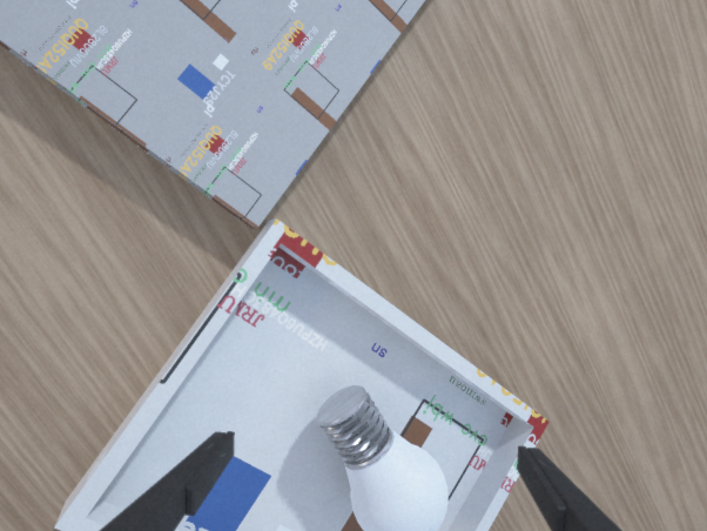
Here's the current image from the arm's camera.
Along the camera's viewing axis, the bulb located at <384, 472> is 201 mm out.
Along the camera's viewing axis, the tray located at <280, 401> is 222 mm out.
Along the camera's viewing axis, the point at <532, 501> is 281 mm out.
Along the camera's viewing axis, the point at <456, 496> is 258 mm out.
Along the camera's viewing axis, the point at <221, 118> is 195 mm out.
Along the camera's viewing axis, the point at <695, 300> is 321 mm out.
